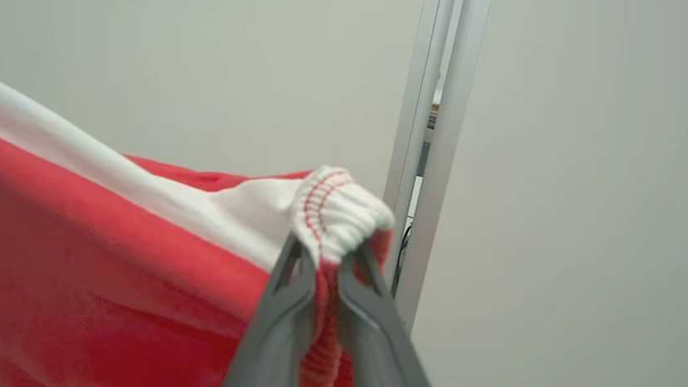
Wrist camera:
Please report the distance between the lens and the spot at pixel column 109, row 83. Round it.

roughly 26 inches

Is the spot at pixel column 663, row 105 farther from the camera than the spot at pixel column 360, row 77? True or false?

false

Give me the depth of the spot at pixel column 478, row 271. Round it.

roughly 20 inches

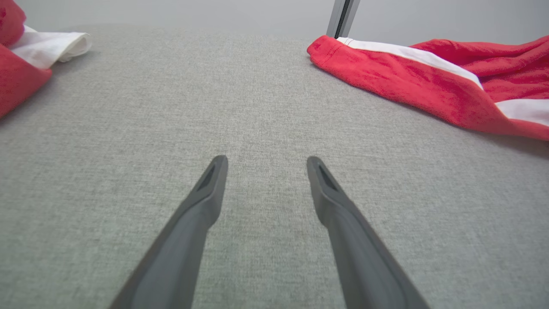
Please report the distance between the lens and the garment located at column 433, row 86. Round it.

roughly 8 inches

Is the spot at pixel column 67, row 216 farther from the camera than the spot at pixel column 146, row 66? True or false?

false

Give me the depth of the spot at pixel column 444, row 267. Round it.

roughly 4 inches

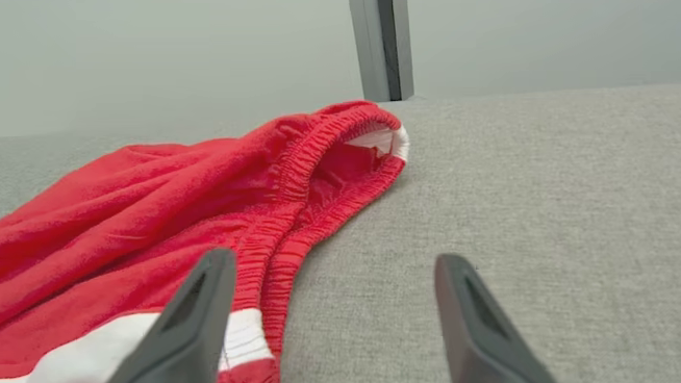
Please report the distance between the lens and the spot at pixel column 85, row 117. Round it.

roughly 33 inches

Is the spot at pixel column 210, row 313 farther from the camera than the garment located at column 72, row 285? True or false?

false

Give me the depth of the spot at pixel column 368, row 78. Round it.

roughly 28 inches

